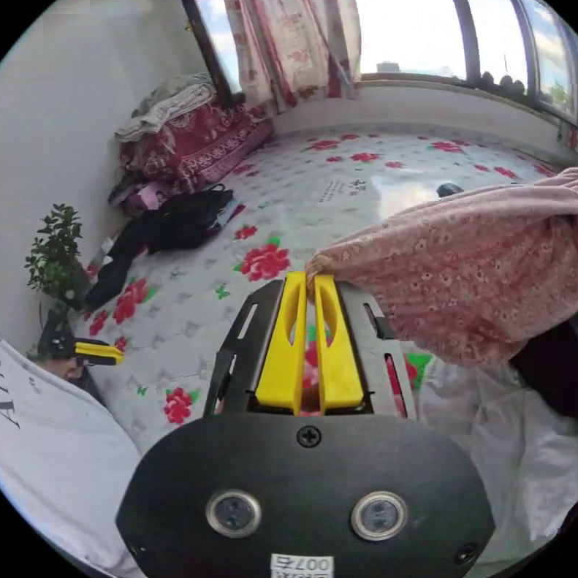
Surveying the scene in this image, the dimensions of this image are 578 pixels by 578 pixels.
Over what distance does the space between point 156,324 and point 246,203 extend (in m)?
0.650

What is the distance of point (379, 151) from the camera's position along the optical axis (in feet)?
3.149

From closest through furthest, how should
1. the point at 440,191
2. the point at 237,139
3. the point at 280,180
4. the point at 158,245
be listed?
the point at 440,191
the point at 158,245
the point at 280,180
the point at 237,139

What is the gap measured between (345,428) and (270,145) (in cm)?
193.1

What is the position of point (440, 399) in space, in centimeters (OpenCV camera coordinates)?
(25.8, 19.6, 27.0)

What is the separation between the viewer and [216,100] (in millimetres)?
1091

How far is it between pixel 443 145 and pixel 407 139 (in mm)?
256

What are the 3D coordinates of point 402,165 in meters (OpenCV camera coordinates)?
(0.563, -0.607, 0.811)

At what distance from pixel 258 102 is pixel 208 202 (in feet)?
4.741

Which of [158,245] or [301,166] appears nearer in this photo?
[158,245]

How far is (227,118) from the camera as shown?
4.007 feet

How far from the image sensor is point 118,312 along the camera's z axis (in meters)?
0.693

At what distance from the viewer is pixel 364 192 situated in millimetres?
728

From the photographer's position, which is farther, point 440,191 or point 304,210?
point 304,210

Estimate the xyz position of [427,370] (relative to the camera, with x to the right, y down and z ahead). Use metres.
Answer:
(0.258, 0.157, 0.319)

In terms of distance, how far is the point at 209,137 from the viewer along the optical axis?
1.166 metres

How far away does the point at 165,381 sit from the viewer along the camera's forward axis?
0.449 m

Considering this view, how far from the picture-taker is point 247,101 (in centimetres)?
128.8

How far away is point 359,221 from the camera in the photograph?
631 mm

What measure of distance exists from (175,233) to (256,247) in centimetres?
38.0

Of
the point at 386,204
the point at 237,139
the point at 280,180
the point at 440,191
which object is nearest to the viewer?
the point at 440,191

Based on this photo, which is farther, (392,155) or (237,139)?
(237,139)

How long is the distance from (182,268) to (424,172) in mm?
1143
